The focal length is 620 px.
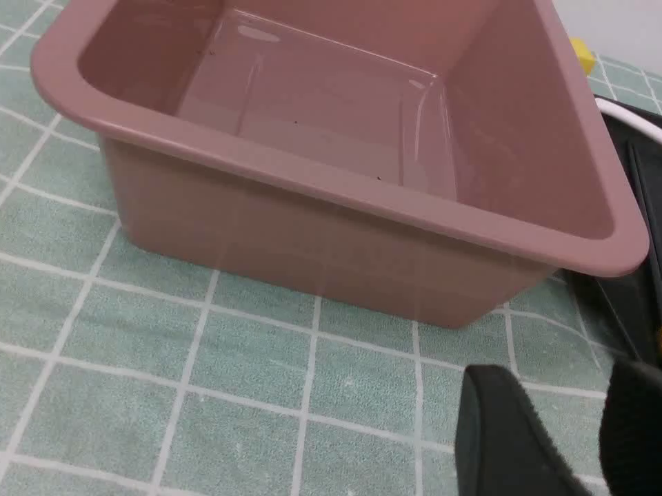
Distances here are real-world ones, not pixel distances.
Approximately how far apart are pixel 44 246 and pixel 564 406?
23.2 centimetres

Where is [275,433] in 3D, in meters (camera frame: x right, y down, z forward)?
(-0.020, 0.068, 0.227)

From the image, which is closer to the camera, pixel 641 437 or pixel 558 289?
pixel 641 437

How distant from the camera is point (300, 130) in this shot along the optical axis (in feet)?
1.188

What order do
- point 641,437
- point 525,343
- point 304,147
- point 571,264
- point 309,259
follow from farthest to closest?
point 304,147 → point 525,343 → point 309,259 → point 571,264 → point 641,437

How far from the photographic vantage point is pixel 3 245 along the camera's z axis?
0.246 metres

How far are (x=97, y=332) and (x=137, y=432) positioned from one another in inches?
1.71

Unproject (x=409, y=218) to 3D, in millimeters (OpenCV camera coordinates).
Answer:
(25, -9, 201)

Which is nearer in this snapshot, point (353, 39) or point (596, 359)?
point (596, 359)

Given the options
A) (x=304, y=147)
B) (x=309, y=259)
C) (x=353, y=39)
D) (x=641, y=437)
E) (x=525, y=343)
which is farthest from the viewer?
(x=353, y=39)

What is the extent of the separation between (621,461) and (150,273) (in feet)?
0.647

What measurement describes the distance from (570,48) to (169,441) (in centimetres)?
27.8

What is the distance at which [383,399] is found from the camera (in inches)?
9.91

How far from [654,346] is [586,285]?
45 millimetres

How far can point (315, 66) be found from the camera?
0.415 meters

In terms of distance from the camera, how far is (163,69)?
309 millimetres

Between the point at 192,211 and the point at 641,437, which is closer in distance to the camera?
the point at 641,437

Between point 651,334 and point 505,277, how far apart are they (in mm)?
137

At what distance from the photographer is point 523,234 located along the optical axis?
0.689ft

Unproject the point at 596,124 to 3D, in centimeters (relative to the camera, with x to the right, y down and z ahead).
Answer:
(11.9, -5.5, 28.4)

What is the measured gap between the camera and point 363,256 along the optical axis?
0.241 meters

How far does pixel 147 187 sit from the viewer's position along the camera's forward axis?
0.221 meters

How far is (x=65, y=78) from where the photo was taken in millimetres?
190
